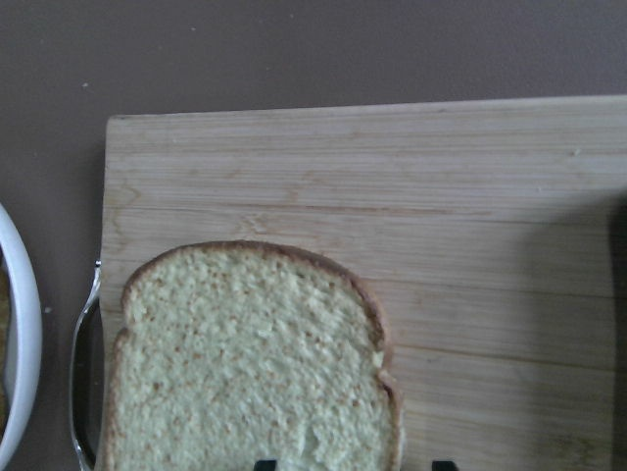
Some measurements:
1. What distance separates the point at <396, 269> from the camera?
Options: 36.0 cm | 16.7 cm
16.7 cm
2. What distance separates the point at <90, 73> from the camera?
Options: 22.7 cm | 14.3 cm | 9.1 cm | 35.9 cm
22.7 cm
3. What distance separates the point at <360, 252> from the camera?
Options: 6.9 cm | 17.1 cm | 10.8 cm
17.1 cm
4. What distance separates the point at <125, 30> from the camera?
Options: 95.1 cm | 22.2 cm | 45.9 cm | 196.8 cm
22.2 cm
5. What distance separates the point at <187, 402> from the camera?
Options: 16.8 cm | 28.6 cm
16.8 cm
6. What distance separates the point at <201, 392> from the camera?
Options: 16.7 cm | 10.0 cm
16.7 cm
